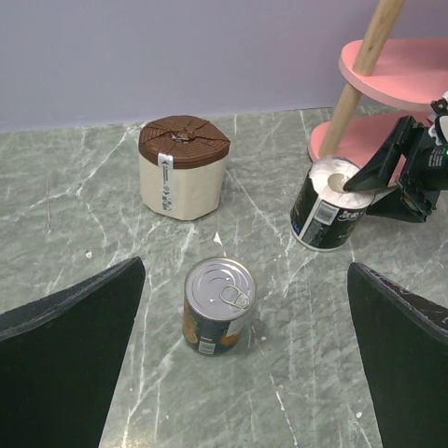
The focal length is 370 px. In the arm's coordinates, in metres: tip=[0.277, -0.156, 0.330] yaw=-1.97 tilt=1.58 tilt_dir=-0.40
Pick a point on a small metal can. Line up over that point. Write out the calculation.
Small metal can: at (218, 284)
Going straight down, the gripper lands at: (193, 430)
Offset right in the picture ≈ 0.004 m
Offset up in the picture ≈ 0.116 m
Picture right, in the arm's axes = (cos(yaw), sin(yaw)) = (cos(-1.97), sin(-1.97)) = (-0.389, -0.921)
Picture up, in the arm's axes = (-sin(yaw), cos(yaw)) = (0.921, -0.389)
Move = offset right × picture right + offset up × picture up = 0.004 × (-0.389, -0.921) + 0.116 × (0.921, -0.389) = (0.105, -0.049) m
Goal = tip + move = (0.277, -0.156) + (0.105, -0.049) = (0.382, -0.205) m
Distance to move = √(0.105² + (-0.049)²) = 0.116 m
Lined up before moving (within 0.02 m)? 0.116 ≥ 0.02, so no
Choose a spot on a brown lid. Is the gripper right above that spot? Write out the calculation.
Brown lid: at (189, 139)
Going straight down, the gripper lands at: (193, 430)
Offset right in the picture ≈ -0.054 m
Offset up in the picture ≈ 0.326 m
Picture right, in the arm's axes = (cos(yaw), sin(yaw)) = (cos(-1.97), sin(-1.97)) = (-0.389, -0.921)
Picture up, in the arm's axes = (-sin(yaw), cos(yaw)) = (0.921, -0.389)
Move = offset right × picture right + offset up × picture up = -0.054 × (-0.389, -0.921) + 0.326 × (0.921, -0.389) = (0.321, -0.077) m
Goal = tip + move = (0.277, -0.156) + (0.321, -0.077) = (0.598, -0.233) m
Distance to move = √(0.321² + (-0.077)²) = 0.330 m
Lined up (within 0.02 m)? 0.330 ≥ 0.02, so no
